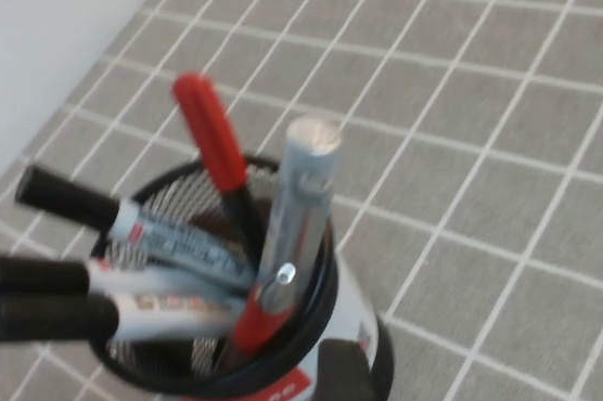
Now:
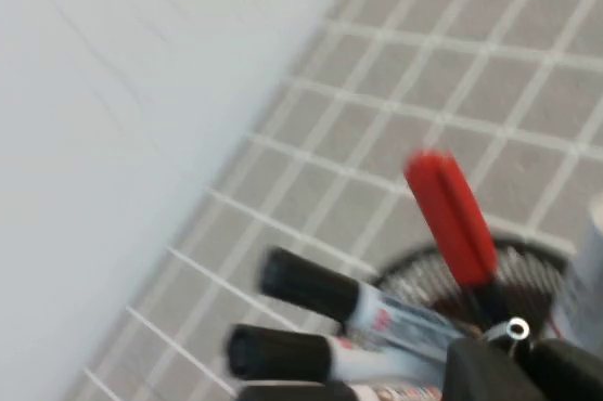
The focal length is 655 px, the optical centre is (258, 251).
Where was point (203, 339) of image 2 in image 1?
hidden
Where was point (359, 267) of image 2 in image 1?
hidden
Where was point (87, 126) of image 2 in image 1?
out of view
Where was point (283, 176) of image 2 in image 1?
[94, 142]
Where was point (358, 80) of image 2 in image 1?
[168, 59]
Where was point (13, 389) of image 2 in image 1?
out of view
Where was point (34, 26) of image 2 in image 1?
out of view
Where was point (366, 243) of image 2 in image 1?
hidden
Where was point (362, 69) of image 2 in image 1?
[173, 50]
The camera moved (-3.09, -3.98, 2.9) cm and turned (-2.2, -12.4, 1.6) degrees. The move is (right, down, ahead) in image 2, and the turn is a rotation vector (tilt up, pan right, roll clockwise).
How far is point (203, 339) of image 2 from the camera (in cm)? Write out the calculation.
Match in image 1: hidden, so can't triangulate
Depth by eye ≈ 39.1 cm
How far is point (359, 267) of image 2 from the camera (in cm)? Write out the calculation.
Match in image 1: hidden, so can't triangulate
Depth by eye ≈ 35.3 cm
